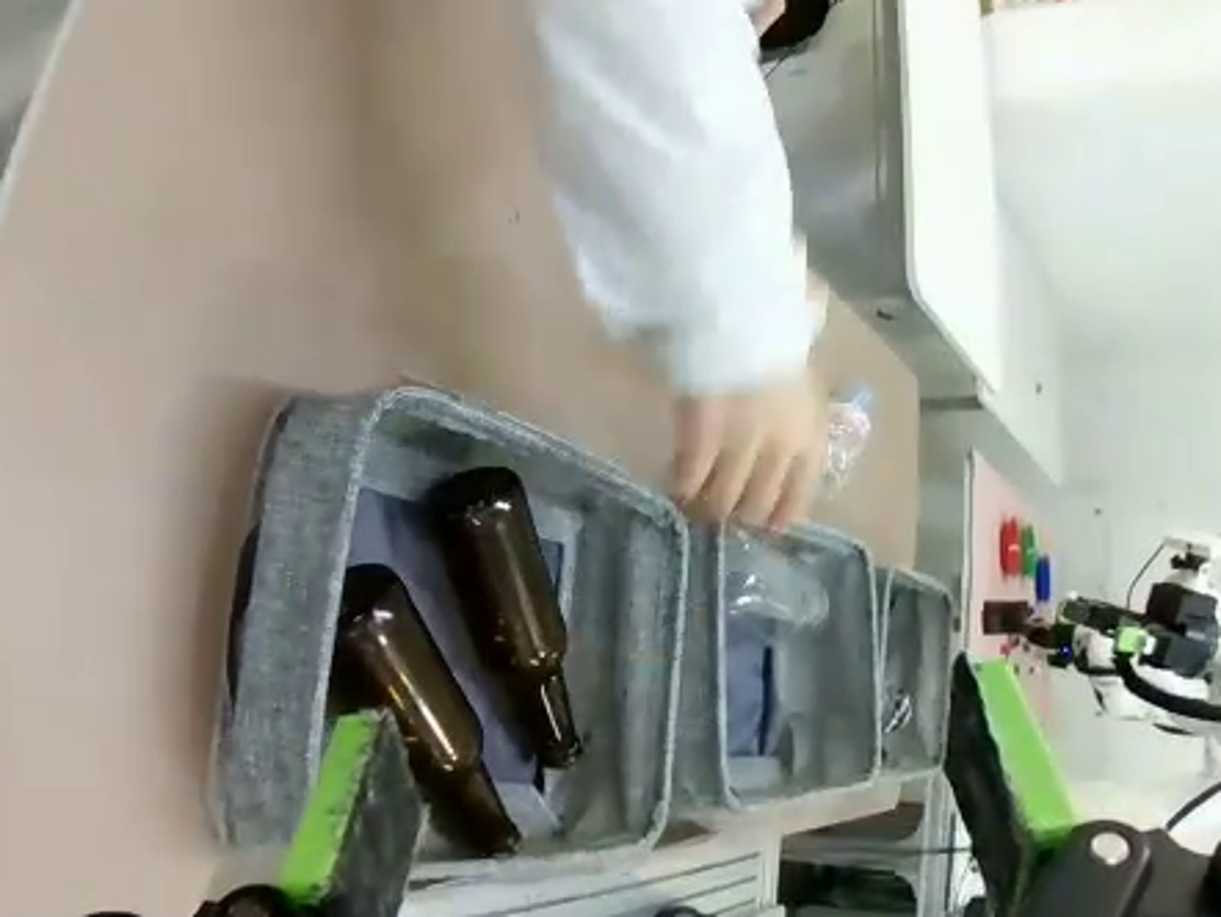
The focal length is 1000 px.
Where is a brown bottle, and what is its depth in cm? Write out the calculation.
Position in the image: (484, 528)
Edge pixels: (473, 632), (560, 605)
Size in the image = √((560 - 473)² + (632 - 605)²) = 91 px
Real size ≈ 5.1 cm
Depth = focal length · real size / size in the image = 1000 · 5.1 / 91 = 56.0 cm
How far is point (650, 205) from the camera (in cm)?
46.9
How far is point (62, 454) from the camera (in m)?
0.371
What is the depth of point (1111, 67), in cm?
194.0
